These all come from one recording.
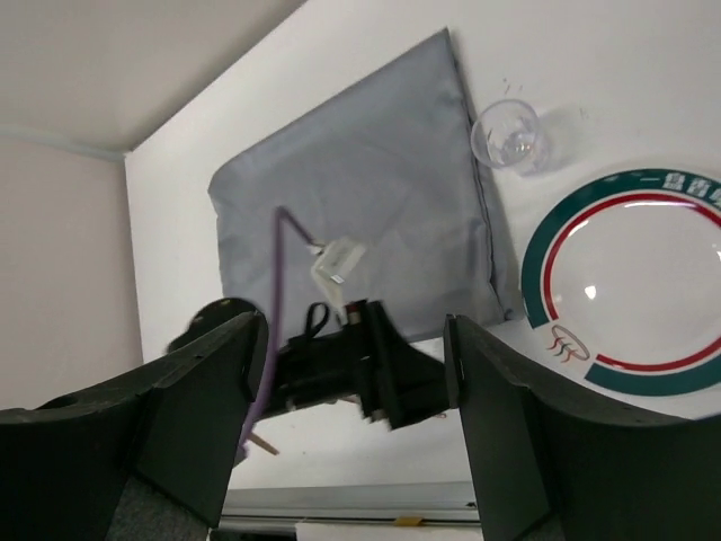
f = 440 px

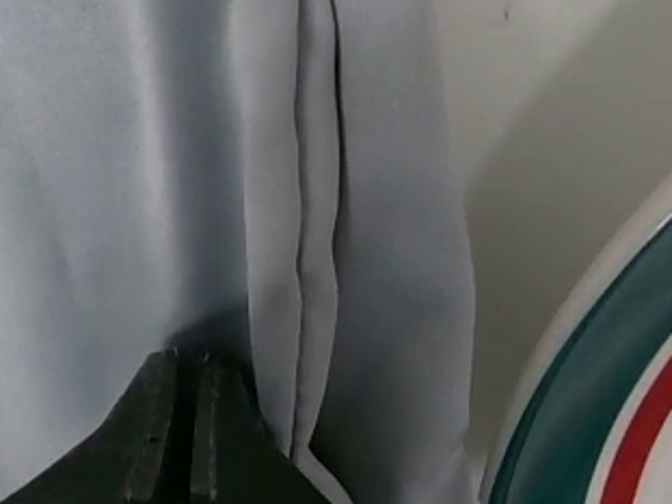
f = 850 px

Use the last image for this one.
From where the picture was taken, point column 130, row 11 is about 118 millimetres away.
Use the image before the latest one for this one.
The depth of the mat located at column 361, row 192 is 580 millimetres.
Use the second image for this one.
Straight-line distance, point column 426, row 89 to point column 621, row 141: 28 millimetres.
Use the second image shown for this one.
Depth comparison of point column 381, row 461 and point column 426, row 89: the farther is point column 381, row 461.
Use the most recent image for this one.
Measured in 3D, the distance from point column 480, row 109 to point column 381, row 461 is 59 millimetres.
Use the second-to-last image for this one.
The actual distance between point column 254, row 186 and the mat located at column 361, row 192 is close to 218 millimetres.
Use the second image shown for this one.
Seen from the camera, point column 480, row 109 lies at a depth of 123 millimetres.
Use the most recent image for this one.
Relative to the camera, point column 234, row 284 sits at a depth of 132 millimetres.
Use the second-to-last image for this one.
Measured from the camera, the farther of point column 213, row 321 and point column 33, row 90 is point column 33, row 90.
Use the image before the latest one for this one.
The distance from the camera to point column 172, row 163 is 857 millimetres.
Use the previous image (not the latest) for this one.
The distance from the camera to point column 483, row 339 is 116 millimetres.
